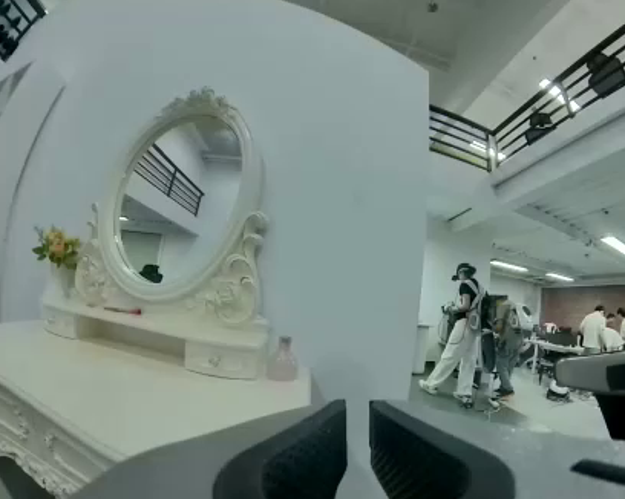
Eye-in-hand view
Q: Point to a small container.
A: (282, 358)
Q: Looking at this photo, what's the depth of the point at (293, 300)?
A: 64.9 centimeters or so.
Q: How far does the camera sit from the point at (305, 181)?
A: The depth is 72.8 centimeters.
